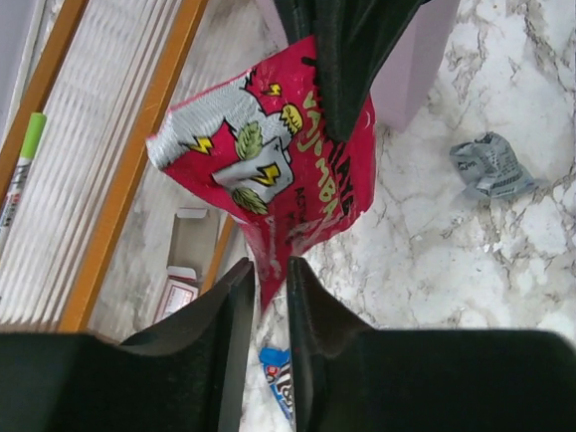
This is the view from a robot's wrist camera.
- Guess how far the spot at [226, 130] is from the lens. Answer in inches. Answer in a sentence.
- From the viewpoint of this photo, the spot at [226, 130] is 5.2 inches away.
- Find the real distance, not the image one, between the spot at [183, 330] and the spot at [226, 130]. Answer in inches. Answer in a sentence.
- distance from the spot at [183, 330] to the spot at [226, 130] is roughly 3.0 inches
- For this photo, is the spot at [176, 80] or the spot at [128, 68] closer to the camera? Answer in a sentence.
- Of the spot at [176, 80] and the spot at [128, 68], the lower depth value goes to the spot at [176, 80].
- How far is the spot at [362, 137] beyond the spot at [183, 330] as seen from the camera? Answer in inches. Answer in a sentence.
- The spot at [362, 137] is more remote from the camera than the spot at [183, 330] by 3.8 inches.
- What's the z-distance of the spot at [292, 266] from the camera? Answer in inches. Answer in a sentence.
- The camera is separated from the spot at [292, 266] by 5.2 inches.
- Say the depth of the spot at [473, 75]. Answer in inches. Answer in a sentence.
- The image puts the spot at [473, 75] at a depth of 17.0 inches.
